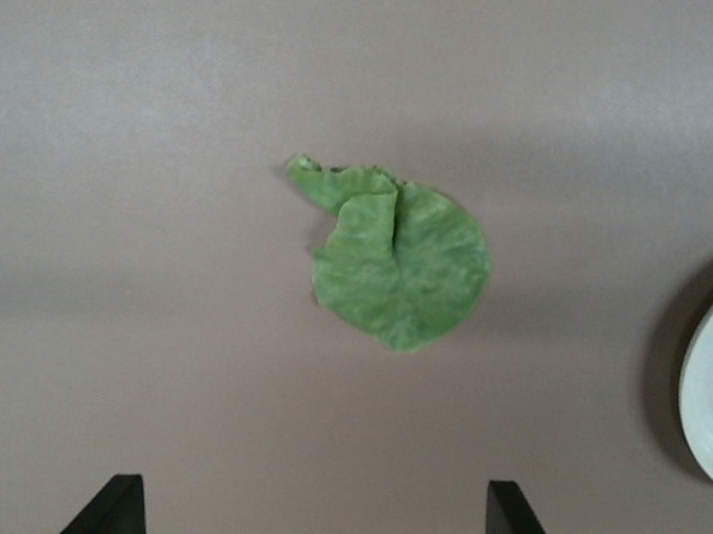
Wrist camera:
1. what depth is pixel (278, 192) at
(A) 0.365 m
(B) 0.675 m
A
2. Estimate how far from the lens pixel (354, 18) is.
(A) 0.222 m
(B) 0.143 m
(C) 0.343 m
C
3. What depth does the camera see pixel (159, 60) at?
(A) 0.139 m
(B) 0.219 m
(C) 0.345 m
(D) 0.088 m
C
